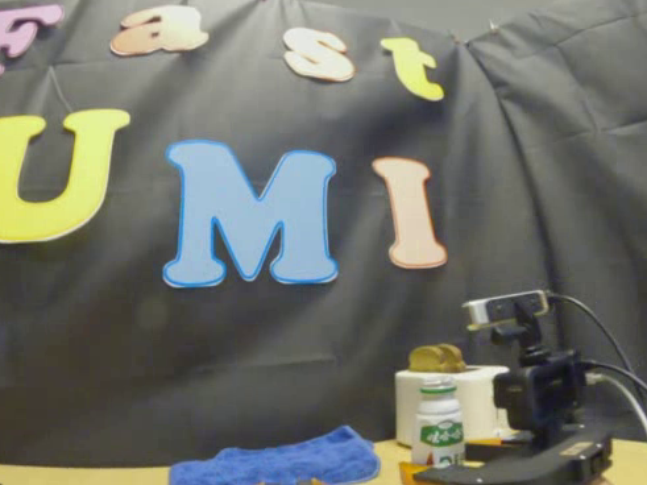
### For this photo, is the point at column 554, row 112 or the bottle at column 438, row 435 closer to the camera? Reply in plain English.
The point at column 554, row 112 and the bottle at column 438, row 435 differ in depth, and the closer of them is the bottle at column 438, row 435.

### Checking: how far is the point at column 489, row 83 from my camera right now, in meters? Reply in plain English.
Relative to the camera, the point at column 489, row 83 sits at a depth of 1.244 m.

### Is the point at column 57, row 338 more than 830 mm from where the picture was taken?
no

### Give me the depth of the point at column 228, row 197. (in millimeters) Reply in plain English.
In this image, the depth of the point at column 228, row 197 is roughly 836 mm.

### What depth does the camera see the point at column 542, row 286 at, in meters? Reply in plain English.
The z-distance from the camera to the point at column 542, row 286 is 0.950 m.

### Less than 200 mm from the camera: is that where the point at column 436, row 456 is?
no

